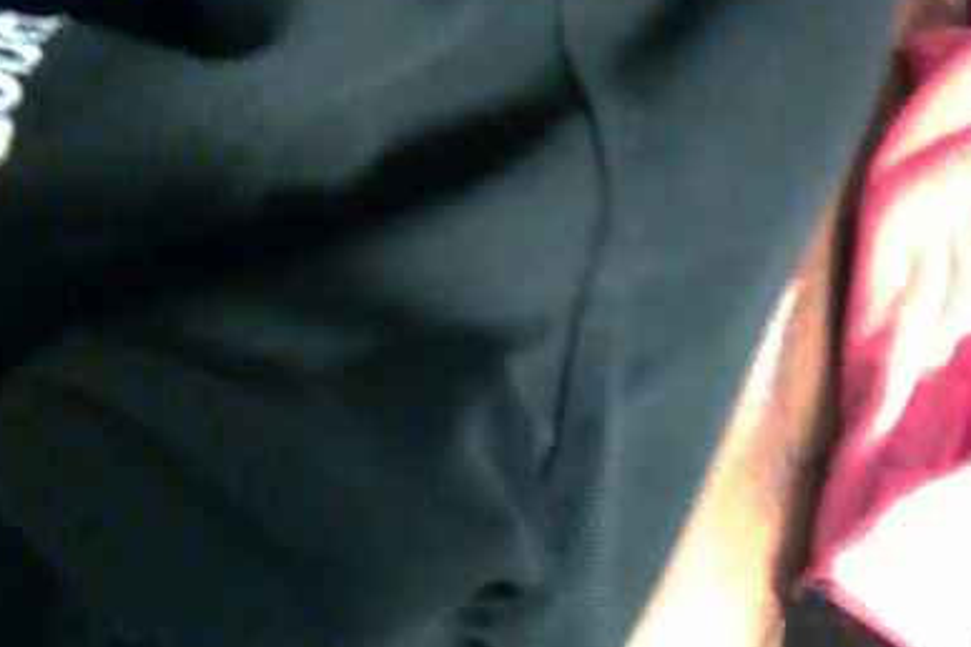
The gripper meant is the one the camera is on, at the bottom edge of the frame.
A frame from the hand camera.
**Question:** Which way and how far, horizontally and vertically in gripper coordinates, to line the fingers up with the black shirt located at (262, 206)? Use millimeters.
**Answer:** 32 millimeters left / 41 millimeters up

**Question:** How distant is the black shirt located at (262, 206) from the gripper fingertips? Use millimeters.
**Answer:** about 61 millimeters

